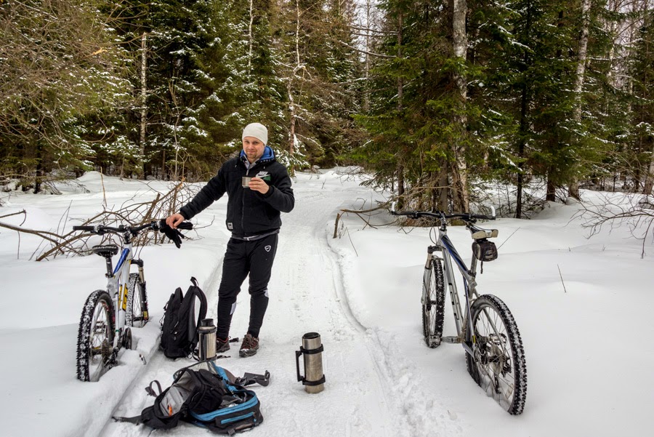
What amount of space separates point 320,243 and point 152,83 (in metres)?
15.5

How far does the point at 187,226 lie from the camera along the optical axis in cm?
358

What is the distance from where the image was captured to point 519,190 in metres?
12.4

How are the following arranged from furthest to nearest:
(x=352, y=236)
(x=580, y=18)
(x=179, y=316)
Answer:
1. (x=580, y=18)
2. (x=352, y=236)
3. (x=179, y=316)

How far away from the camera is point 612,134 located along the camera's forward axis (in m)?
18.4

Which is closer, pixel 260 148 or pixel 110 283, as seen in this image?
pixel 110 283

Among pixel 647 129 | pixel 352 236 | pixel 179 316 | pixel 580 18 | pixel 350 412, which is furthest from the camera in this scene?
pixel 647 129

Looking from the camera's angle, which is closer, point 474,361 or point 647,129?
point 474,361

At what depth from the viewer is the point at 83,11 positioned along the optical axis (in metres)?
5.59

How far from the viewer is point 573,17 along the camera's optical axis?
13477 mm

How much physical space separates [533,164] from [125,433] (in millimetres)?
12285

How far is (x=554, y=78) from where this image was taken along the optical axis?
468 inches

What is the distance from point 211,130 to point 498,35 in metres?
13.0

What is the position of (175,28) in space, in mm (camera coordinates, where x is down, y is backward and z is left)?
(-8841, -17875, 7062)

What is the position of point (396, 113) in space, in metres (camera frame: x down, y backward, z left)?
(-2.62, -9.55, -1.73)

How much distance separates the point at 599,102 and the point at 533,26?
6.98 metres

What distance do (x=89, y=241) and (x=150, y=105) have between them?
14.6 meters

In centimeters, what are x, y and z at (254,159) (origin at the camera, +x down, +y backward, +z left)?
(-58, -379, 71)

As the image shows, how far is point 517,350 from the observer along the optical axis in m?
2.38

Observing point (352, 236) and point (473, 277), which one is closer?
point (473, 277)

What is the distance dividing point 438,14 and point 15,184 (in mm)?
15695

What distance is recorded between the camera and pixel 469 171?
9844 millimetres

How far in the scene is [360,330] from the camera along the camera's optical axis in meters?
4.53
